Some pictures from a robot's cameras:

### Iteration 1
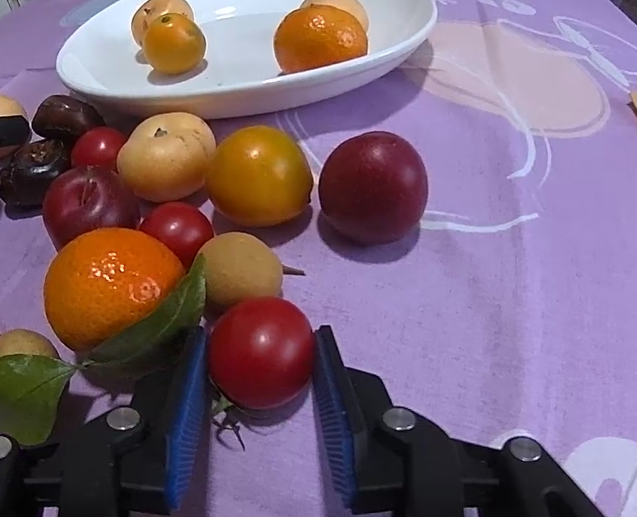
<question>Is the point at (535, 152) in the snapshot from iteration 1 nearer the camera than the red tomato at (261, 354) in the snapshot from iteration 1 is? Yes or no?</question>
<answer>no</answer>

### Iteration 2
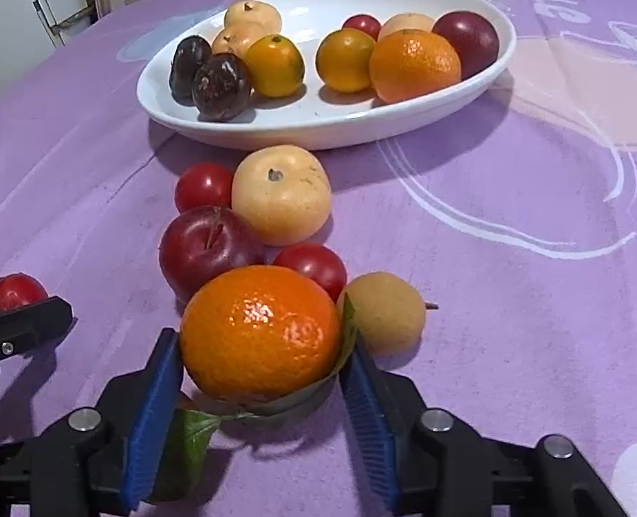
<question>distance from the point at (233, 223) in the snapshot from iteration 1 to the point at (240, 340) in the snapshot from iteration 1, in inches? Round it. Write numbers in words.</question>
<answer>three inches</answer>
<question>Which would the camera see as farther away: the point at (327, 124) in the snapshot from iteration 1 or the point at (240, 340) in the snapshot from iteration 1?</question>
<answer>the point at (327, 124) in the snapshot from iteration 1</answer>
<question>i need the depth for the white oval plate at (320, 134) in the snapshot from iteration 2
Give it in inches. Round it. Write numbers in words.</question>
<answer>seven inches</answer>
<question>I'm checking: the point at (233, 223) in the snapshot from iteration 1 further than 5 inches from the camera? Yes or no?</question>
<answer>yes</answer>
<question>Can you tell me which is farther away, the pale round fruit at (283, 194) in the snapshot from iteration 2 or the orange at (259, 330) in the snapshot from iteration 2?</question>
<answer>the pale round fruit</answer>
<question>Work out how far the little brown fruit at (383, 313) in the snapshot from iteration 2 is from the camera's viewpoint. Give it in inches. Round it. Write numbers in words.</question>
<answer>five inches</answer>
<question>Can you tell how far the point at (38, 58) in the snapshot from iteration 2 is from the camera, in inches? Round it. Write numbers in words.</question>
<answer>forty-five inches</answer>
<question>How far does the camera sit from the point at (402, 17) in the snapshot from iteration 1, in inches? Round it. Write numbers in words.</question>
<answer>ten inches</answer>
